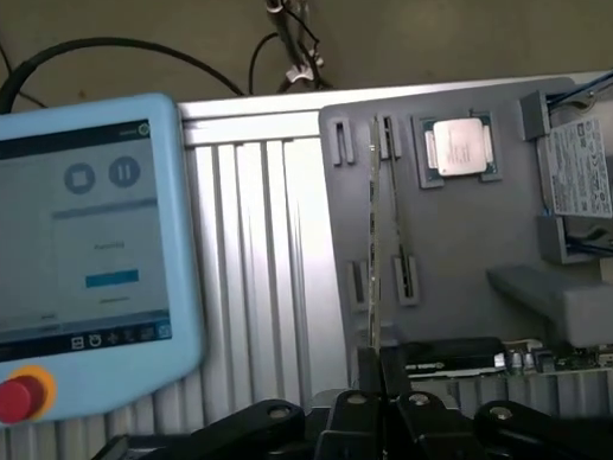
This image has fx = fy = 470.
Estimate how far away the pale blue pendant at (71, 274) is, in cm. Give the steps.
Actual span ≈ 22.5 cm
Endpoints: (52, 109), (88, 414)
Span in the image = √((88 - 52)² + (414 - 109)²) = 307 px
Distance from the camera = focal length · actual span / span in the image = 470 · 22.5 / 307 = 34.4 cm
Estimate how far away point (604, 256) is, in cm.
31.8
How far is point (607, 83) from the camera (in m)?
0.27
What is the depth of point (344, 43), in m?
1.25
